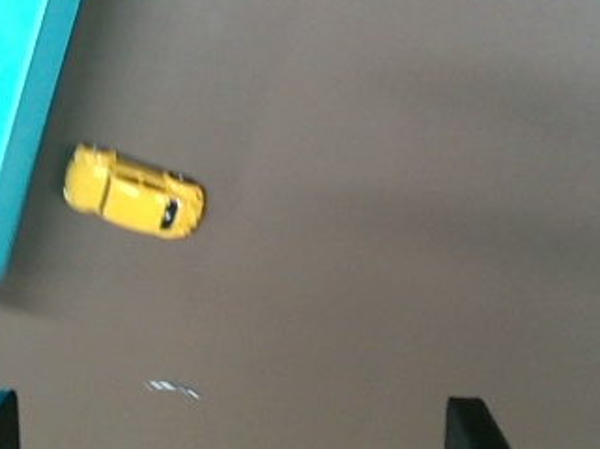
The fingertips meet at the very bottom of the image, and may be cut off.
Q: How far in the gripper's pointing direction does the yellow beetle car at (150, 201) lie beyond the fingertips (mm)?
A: Around 374 mm.
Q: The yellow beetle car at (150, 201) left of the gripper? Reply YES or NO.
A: YES.
